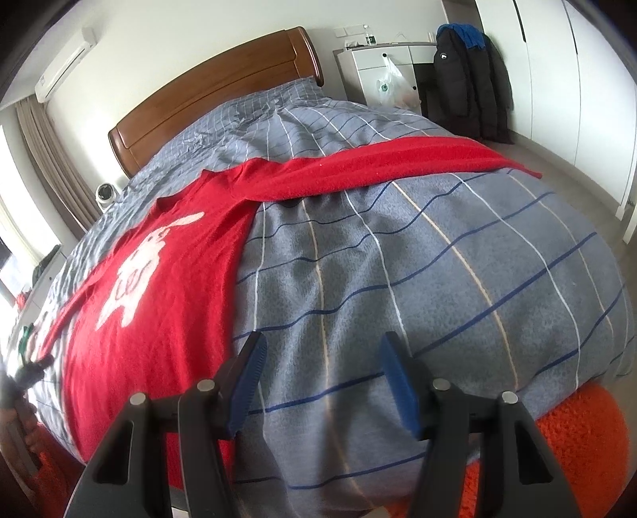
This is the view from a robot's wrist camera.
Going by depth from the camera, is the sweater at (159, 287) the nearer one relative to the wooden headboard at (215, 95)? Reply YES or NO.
YES.
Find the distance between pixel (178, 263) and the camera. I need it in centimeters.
Approximately 22.5 cm.
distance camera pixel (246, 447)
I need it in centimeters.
Estimated at 11.4 cm.
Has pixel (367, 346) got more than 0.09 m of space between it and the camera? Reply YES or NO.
YES.
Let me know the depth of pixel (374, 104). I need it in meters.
Its depth is about 1.290 m.
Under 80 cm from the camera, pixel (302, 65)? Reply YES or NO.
NO.
